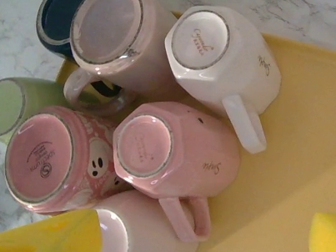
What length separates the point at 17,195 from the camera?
278mm

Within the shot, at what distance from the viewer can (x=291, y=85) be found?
30.5cm

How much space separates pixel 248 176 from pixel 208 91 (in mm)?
111

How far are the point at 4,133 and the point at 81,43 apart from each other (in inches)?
4.50

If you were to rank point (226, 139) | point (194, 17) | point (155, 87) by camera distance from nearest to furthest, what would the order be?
point (194, 17), point (226, 139), point (155, 87)

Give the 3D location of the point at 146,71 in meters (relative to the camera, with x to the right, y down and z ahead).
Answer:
(-0.018, -0.046, 0.276)

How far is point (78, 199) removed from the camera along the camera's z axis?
10.73 inches

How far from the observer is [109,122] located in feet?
1.044

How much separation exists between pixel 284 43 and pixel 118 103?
186 millimetres

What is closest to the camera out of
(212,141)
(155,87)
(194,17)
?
(194,17)

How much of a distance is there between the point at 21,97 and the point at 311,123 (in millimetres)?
269

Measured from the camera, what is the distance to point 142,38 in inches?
9.98

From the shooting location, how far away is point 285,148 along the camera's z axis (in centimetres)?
30.0

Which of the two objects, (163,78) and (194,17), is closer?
(194,17)

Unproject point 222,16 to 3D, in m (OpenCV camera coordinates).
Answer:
(0.039, -0.078, 0.228)

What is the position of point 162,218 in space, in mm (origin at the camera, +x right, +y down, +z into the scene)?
(-4, 75, 276)

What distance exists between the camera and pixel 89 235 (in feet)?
0.300

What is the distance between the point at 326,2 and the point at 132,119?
0.737 feet

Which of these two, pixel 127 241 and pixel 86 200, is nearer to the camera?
pixel 127 241

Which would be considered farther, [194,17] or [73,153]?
[73,153]

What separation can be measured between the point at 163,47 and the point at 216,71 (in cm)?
6.3

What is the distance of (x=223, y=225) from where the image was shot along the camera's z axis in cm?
31.6

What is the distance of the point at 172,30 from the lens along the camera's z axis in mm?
247
